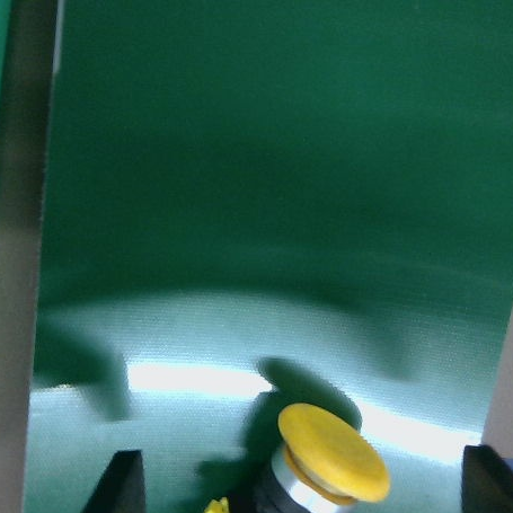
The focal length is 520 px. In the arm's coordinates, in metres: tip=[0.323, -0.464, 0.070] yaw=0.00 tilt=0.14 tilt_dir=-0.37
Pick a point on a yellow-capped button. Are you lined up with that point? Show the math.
Yellow-capped button: pixel (332, 453)
Going straight down, the gripper lands at: (299, 459)
Gap right in the picture: about 0.010 m
Gap up in the picture: about 0.002 m
Picture right, in the arm's axes = (cos(yaw), sin(yaw)) = (cos(0.00), sin(0.00)) = (1.000, 0.000)
Picture up, in the arm's axes = (-sin(yaw), cos(yaw)) = (0.000, 1.000)
Move = gap right * picture right + gap up * picture up = 0.010 * (1.000, 0.000) + 0.002 * (0.000, 1.000) = (0.010, 0.002) m
Target = tip + move = (0.323, -0.464) + (0.010, 0.002) = (0.333, -0.462) m
Length of the move = sqrt(0.010^2 + 0.002^2) = 0.010 m
Lined up (within 0.02 m)? 0.010 < 0.02, so yes
